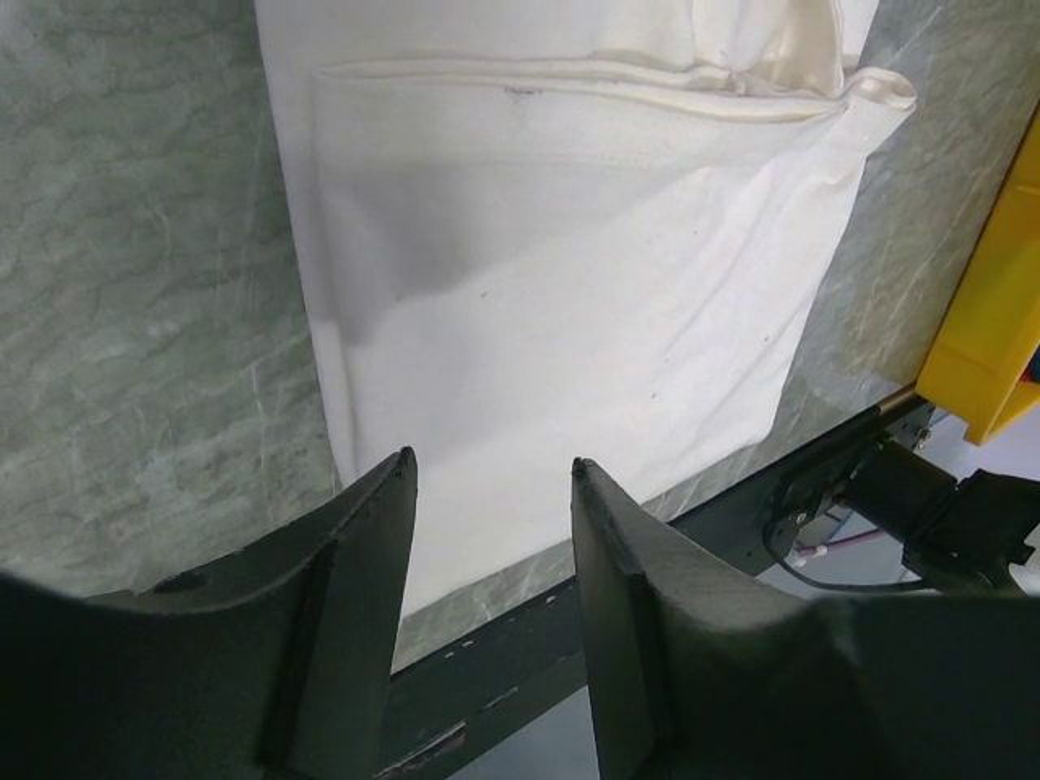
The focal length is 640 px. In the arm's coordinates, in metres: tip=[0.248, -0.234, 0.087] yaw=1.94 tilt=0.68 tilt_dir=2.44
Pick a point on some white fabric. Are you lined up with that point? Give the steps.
White fabric: at (572, 210)
Going straight down, the gripper lands at: (371, 349)
Offset right in the picture ≈ 0.071 m
Offset up in the picture ≈ 0.034 m
Picture right, in the arm's axes = (cos(yaw), sin(yaw)) = (cos(1.94), sin(1.94)) = (-0.361, 0.933)
Picture up, in the arm's axes = (-sin(yaw), cos(yaw)) = (-0.933, -0.361)
Move = offset right × picture right + offset up × picture up = 0.071 × (-0.361, 0.933) + 0.034 × (-0.933, -0.361) = (-0.057, 0.054) m
Goal = tip + move = (0.248, -0.234) + (-0.057, 0.054) = (0.191, -0.180) m
Length of the move = √((-0.057)² + 0.054²) = 0.079 m
Lined up (within 0.02 m)? 0.079 ≥ 0.02, so no
